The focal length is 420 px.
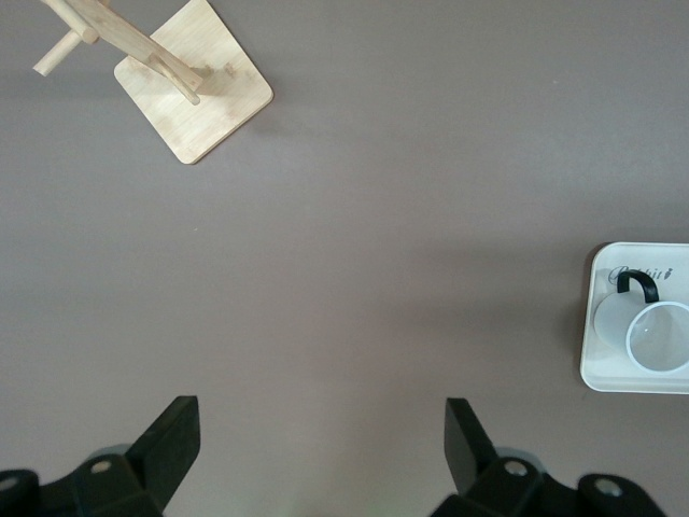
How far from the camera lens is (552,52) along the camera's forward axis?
54.7 cm

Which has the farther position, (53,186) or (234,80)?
(53,186)

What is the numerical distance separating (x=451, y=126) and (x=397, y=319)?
0.920 feet

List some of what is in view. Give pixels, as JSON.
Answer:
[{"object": "rack", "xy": [194, 92]}]

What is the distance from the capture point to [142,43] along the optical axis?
0.411 metres

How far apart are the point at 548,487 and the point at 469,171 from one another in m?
0.521

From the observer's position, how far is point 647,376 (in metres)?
0.606

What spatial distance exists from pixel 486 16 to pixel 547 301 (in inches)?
15.64

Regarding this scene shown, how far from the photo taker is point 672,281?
588 millimetres

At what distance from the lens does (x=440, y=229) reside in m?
0.589

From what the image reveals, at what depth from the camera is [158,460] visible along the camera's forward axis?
0.391 ft

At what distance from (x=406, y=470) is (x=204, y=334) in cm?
37.6

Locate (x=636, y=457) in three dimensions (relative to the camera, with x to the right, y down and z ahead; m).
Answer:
(0.441, 0.296, 0.631)

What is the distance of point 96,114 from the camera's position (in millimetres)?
581

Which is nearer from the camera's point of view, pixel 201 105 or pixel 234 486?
pixel 201 105

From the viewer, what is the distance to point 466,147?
0.571 metres

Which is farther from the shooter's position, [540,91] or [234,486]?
[234,486]

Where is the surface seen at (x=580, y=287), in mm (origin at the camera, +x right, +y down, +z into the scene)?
(334, 34, 596)
